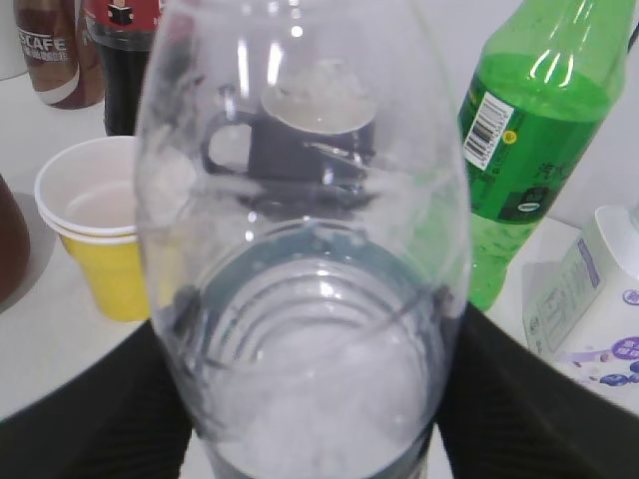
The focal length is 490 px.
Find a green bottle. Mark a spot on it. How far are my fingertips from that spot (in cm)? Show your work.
Where the fingertips would meet: at (317, 324), depth ≈ 12.1 cm
Green bottle: at (530, 130), depth ≈ 20.7 cm
Forward = object depth - fingertip depth = 20.7 - 12.1 = 8.6 cm
Right of the fingertips ≈ 8.9 cm
Down from the fingertips ≈ -6.4 cm
Straight-line distance = sqrt(forward^2 + right^2 + down^2) = sqrt(8.6^2 + 8.9^2 + (-6.4)^2) = 13.9 cm
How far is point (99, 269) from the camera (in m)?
0.238
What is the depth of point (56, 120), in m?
0.413
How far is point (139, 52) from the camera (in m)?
0.311
